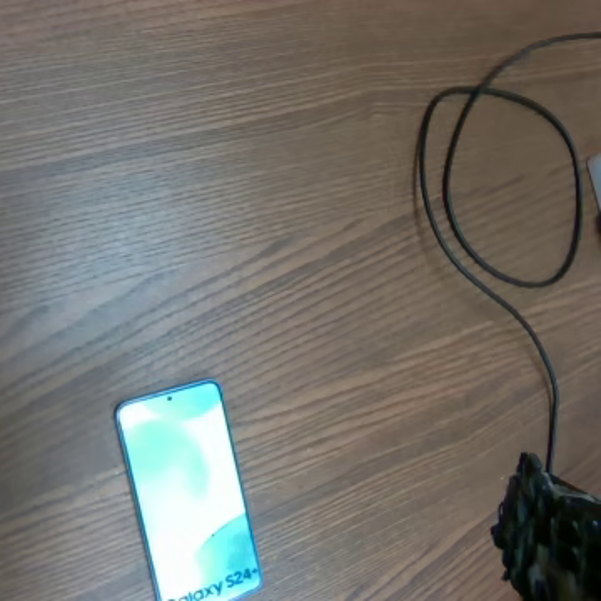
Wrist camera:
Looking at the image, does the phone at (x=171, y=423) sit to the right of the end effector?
no
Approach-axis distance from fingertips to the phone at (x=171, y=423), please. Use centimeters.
23.1 cm
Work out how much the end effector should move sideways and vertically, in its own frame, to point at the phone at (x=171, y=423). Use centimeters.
5.8 cm to the left; 17.0 cm down
